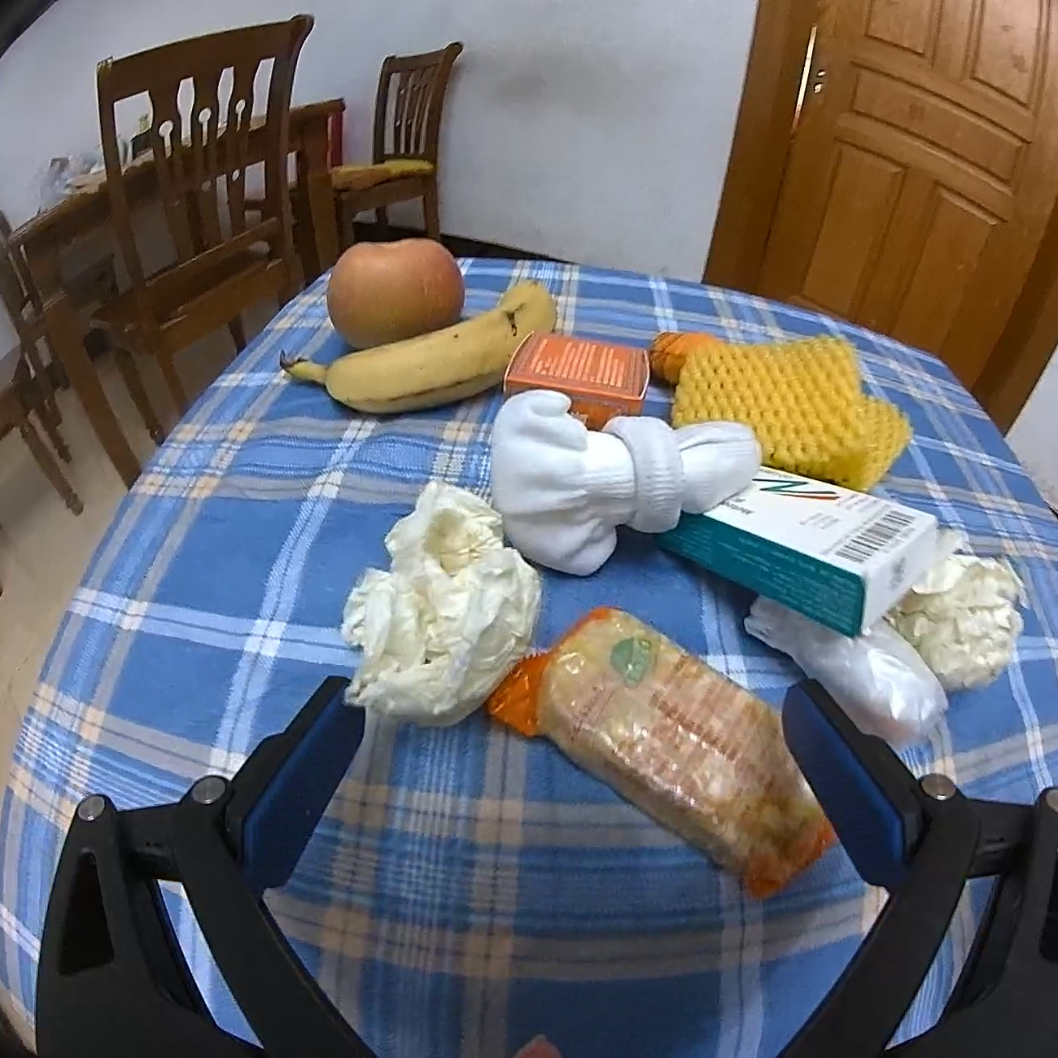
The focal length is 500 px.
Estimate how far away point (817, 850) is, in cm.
10.3
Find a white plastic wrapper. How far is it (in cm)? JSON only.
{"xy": [440, 626], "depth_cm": 11.0}
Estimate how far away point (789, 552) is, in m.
0.124
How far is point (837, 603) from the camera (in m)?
0.114
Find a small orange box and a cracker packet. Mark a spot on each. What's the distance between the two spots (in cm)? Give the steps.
Small orange box: pixel (603, 376), depth ≈ 17.0 cm
Cracker packet: pixel (630, 706), depth ≈ 11.9 cm
Offset in the image plane ≈ 9.9 cm
Depth offset = 17.0 - 11.9 = 5.1 cm
Distance = √(offset in the image plane² + depth offset²) = √(9.9² + 5.1²) = 11.1 cm
